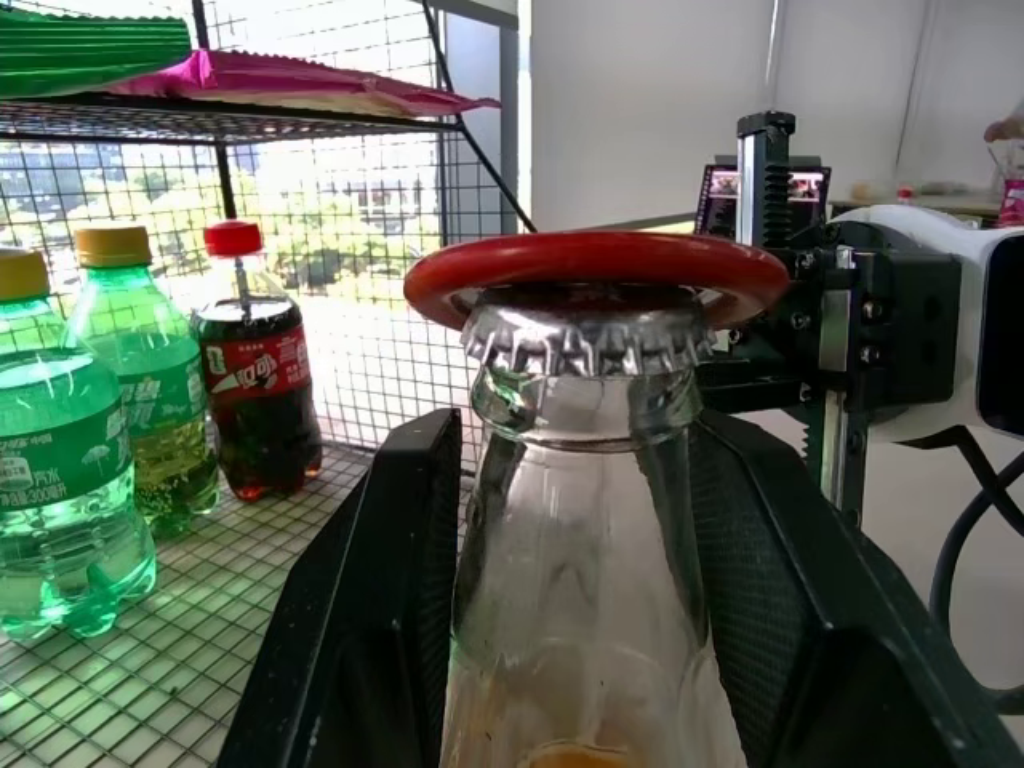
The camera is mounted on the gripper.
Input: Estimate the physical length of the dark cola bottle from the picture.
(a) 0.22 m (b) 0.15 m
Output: (b) 0.15 m
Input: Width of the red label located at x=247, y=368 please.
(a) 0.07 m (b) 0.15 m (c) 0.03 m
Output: (c) 0.03 m
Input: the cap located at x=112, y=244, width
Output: 0.02 m
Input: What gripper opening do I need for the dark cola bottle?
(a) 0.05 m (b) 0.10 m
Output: (a) 0.05 m
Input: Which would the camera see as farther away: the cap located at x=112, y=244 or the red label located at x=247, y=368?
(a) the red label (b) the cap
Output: (a) the red label
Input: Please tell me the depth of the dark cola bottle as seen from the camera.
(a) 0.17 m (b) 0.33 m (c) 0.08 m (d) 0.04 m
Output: (b) 0.33 m
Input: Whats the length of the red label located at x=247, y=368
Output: 0.05 m
